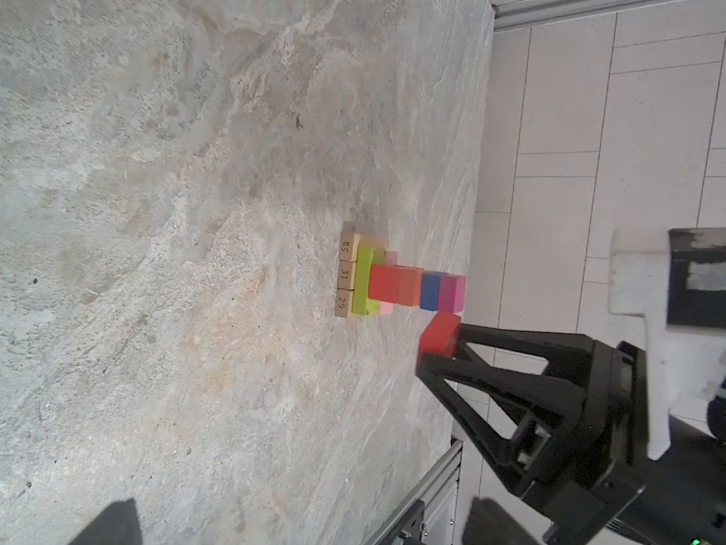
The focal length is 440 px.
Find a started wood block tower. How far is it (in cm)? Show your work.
Pixel: (379, 284)
Opposite edges: (338, 273), (466, 285)
Apparent span = sqrt((466 - 338)^2 + (285 - 273)^2) = 129 px
True span ≈ 11.4 cm
Distance = focal length * true span / apparent span = 440 * 11.4 / 129 = 38.9 cm
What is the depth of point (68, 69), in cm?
20.4
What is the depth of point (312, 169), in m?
0.364
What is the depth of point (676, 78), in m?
0.655
